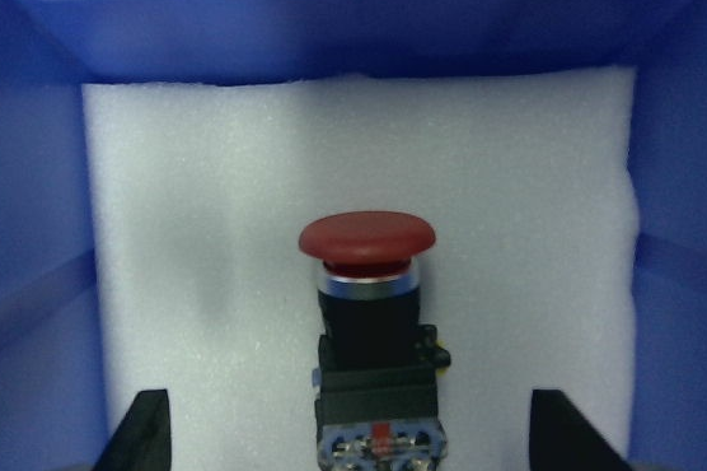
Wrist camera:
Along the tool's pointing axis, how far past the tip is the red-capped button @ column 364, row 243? 1.4 cm
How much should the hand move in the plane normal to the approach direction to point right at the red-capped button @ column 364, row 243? right by 0.3 cm, up by 4.1 cm
